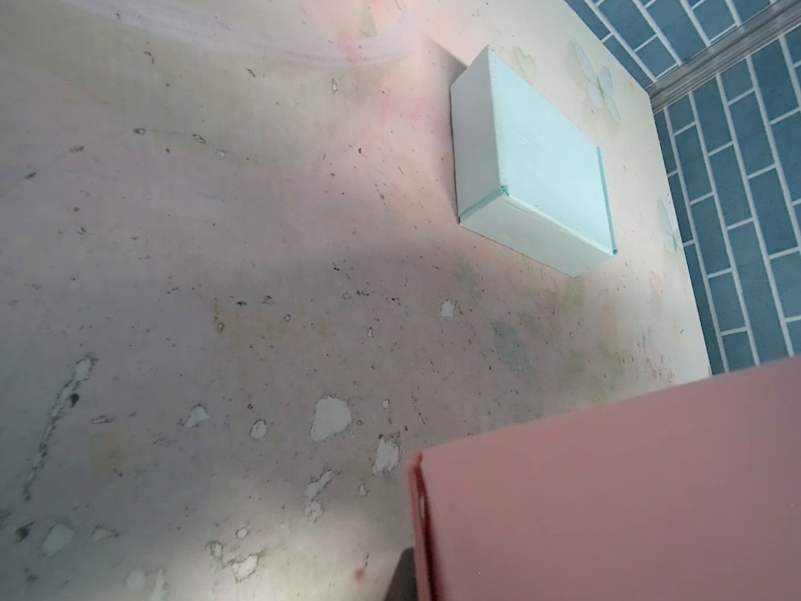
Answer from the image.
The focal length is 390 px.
Tell me how wide the light blue box at (531, 184) is. Roughly is fine.
Answer:
I'd estimate 165 millimeters.
Find the depth of the light blue box at (531, 184). Roughly is fine.
Answer:
Depth: 268 millimeters.
